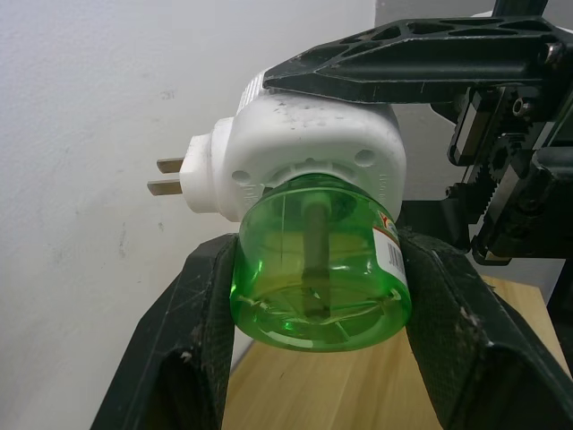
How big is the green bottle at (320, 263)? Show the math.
Real size ≈ 4.3 cm
Endpoints: (320, 175), (320, 351)
Size in pixels = 351 - 175 = 176 px
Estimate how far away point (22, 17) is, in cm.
14.3
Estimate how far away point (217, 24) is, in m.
0.245
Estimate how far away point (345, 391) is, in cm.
32.4
